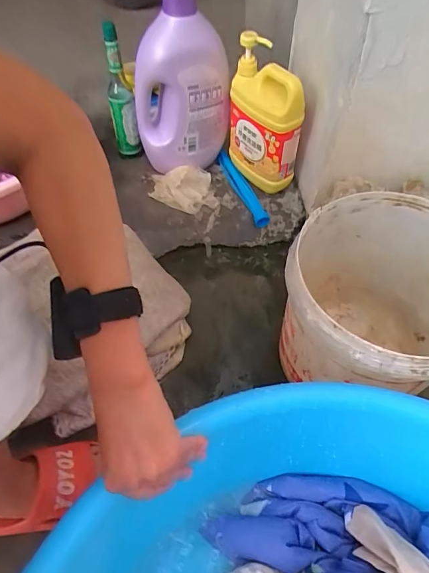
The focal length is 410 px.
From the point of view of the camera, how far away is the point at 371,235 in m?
0.603

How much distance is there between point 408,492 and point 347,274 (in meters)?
0.329

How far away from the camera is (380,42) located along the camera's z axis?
0.564 m

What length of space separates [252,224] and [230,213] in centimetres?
5.0

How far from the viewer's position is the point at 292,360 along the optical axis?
58.5cm

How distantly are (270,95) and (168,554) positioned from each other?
27.01 inches

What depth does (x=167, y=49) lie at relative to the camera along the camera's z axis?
2.383ft

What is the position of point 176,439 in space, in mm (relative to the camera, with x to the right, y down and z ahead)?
(-32, 126, 335)

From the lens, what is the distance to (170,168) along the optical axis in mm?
832

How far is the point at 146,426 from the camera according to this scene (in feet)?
1.061

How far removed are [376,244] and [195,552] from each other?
1.553 ft

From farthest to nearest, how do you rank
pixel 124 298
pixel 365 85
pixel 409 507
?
pixel 365 85
pixel 409 507
pixel 124 298

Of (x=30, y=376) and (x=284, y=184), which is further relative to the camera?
(x=284, y=184)

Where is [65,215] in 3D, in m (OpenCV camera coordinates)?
(-0.103, -0.049, 0.290)

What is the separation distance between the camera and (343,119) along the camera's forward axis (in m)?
0.658

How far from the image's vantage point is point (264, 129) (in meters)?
0.735

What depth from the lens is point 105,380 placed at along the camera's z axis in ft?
1.040

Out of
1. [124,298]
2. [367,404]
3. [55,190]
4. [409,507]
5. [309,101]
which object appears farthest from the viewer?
[309,101]

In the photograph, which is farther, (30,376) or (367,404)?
(367,404)

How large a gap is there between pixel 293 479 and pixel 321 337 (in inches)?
6.79

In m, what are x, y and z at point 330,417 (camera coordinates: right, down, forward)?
(0.118, 0.133, 0.414)

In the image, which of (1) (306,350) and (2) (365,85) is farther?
(2) (365,85)

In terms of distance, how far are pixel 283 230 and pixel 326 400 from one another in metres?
0.460
